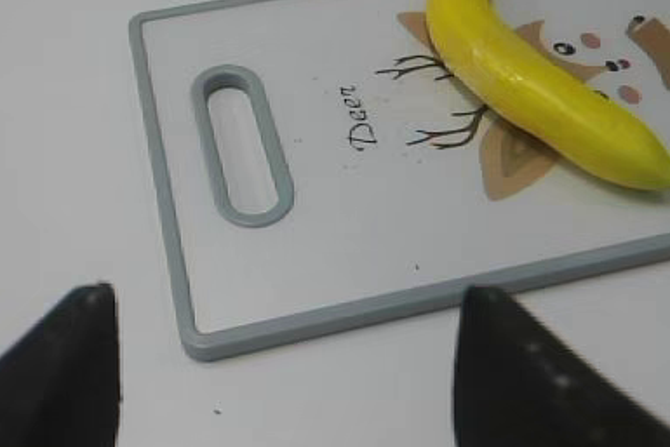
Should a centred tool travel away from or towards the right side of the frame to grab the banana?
Towards
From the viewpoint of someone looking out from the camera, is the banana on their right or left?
Right
